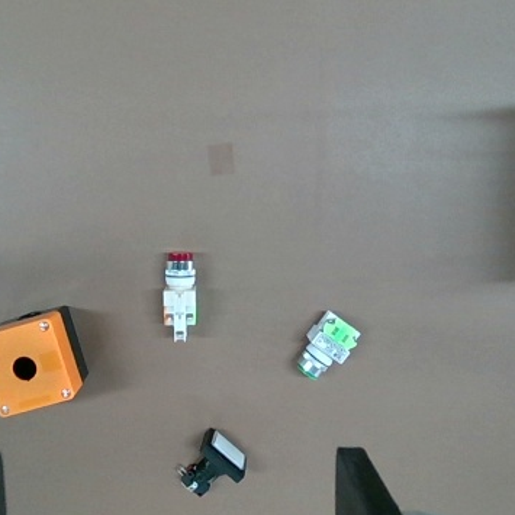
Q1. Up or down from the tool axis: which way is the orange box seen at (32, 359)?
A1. Down.

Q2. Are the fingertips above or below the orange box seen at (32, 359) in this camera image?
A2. Below.

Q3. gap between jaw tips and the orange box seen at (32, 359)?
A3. About 0.368 metres.

